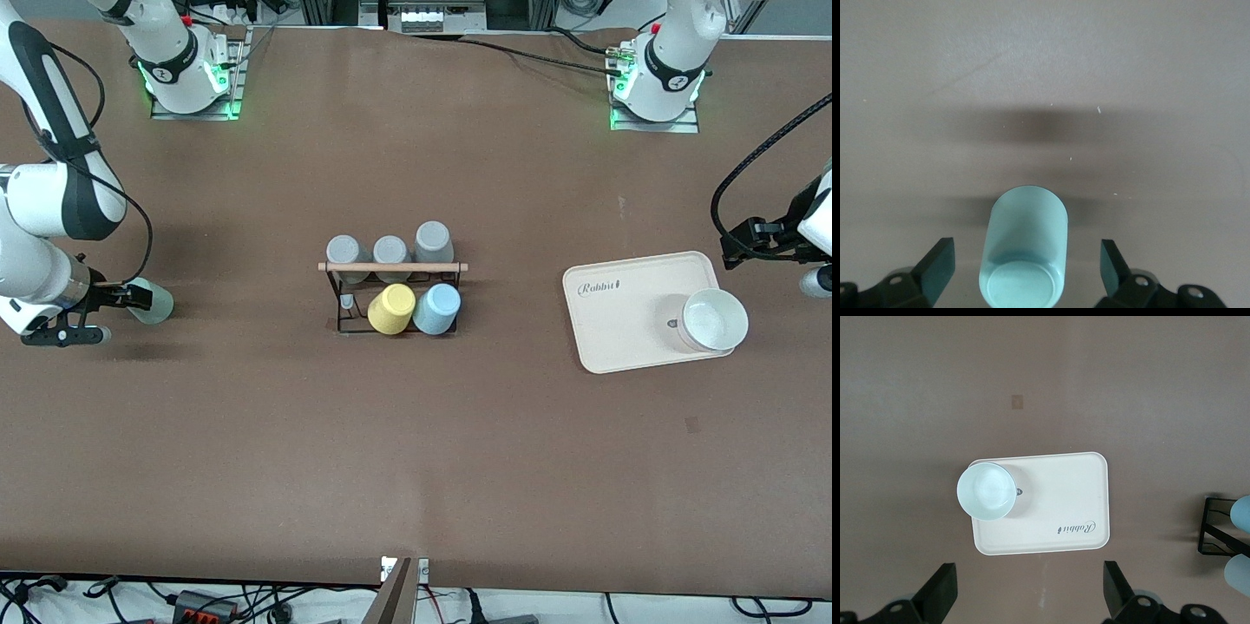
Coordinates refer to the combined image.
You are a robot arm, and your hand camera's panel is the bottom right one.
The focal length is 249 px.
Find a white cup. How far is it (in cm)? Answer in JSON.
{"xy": [988, 490], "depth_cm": 54.3}
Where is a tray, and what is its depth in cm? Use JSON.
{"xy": [1058, 502], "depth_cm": 55.8}
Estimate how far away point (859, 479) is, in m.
0.559
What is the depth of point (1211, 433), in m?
0.533
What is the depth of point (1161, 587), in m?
0.583
